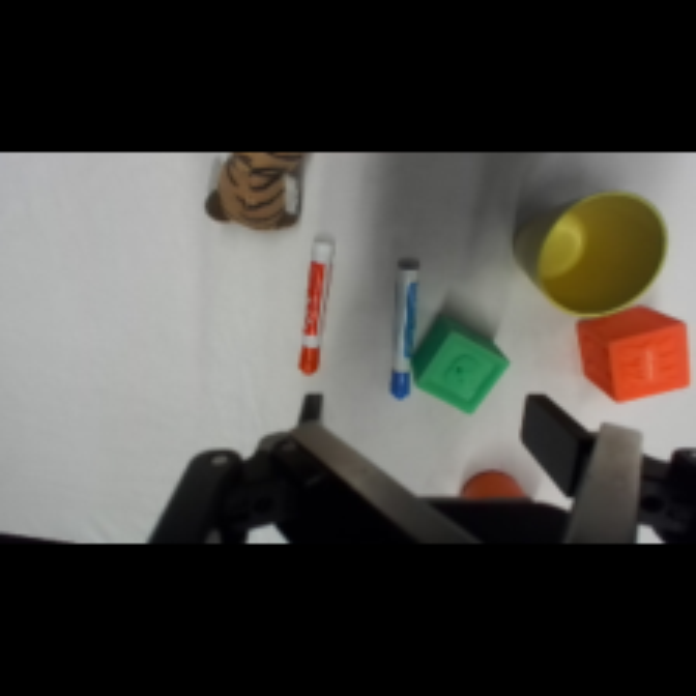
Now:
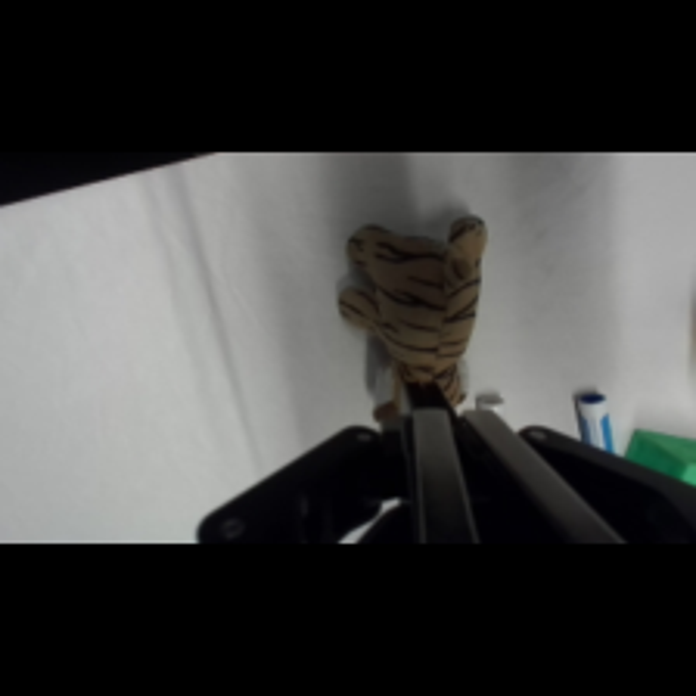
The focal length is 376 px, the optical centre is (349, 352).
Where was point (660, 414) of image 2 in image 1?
[464, 305]
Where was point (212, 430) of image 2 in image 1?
[73, 194]
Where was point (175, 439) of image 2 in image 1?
[37, 192]
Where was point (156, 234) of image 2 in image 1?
out of view
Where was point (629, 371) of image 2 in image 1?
[448, 255]
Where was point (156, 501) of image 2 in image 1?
[10, 249]
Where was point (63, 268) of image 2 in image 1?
out of view
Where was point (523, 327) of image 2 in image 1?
[369, 183]
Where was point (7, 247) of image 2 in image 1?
out of view
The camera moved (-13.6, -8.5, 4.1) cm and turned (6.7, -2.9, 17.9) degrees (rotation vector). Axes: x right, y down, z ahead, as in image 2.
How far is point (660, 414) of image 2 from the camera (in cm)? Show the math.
In image 1: (464, 305)
Lens distortion: small
With the camera's turn undone = (464, 305) rotated by (-6.7, 2.9, -17.9) degrees = (470, 312)
Disparity in x = 470 − 660 = -190 px
Pixels from centre = 470 − 349 = 121 px
Depth = (focal length × move right − pixels from centre × move ahead) / disparity = (376 × (-13.6) − 121 × 4.1) / (-190) = (-5113.6 − 496.1) / (-190) = -5609.7 / (-190) = 29.5 cm
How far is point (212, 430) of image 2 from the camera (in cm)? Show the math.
In image 1: (73, 194)
Lens distortion: small
With the camera's turn undone = (73, 194) rotated by (-6.7, 2.9, -17.9) degrees = (82, 330)
Disparity in x = 82 − 212 = -130 px
Pixels from centre = 82 − 349 = -267 px
Depth = (focal length × move right − pixels from centre × move ahead) / disparity = (376 × (-13.6) − (-267) × 4.1) / (-130) = (-5113.6 − (-1094.7)) / (-130) = -4018.9 / (-130) = 30.9 cm
